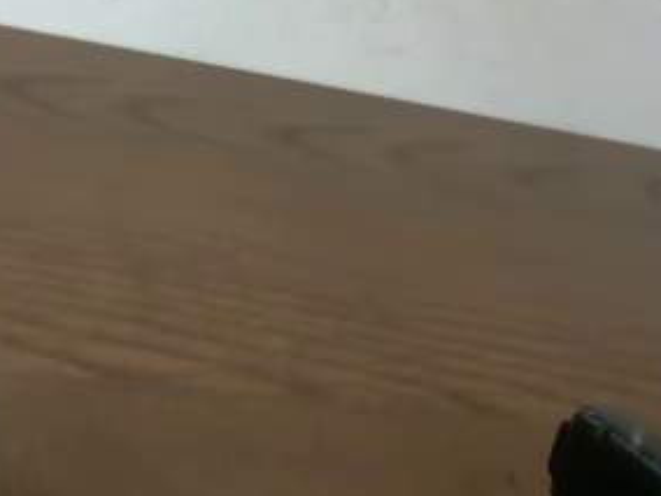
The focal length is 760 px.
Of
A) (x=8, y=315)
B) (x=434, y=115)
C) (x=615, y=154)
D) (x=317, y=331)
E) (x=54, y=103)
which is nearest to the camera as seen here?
(x=8, y=315)

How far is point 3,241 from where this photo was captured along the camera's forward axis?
355mm

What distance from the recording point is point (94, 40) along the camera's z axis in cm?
57.3

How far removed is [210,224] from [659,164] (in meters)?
0.494

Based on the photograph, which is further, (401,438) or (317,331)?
(317,331)

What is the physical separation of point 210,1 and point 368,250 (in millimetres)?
256

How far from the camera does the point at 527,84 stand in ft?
2.314

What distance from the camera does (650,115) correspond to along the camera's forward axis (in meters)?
0.761

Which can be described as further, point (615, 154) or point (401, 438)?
point (615, 154)

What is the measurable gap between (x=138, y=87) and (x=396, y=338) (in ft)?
0.886

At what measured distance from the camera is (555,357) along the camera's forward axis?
440 millimetres

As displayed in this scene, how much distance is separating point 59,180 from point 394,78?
1.135 feet

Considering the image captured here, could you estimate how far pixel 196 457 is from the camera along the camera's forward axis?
0.981 feet

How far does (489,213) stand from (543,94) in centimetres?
21.4

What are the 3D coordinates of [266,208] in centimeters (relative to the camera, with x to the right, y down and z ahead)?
(-4.0, -2.4, 46.1)

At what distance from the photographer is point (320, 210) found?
47.9cm

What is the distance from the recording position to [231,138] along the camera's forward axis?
51.7 centimetres

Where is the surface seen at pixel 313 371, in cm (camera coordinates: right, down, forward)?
(-1.0, 5.7, 36.2)

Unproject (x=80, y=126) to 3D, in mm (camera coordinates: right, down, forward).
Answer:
(-160, -77, 463)

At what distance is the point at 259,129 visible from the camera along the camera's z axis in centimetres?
54.0

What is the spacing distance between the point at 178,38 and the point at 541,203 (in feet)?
1.011

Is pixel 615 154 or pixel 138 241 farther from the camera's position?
pixel 615 154

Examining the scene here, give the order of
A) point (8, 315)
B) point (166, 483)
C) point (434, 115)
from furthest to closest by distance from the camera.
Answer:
point (434, 115), point (8, 315), point (166, 483)
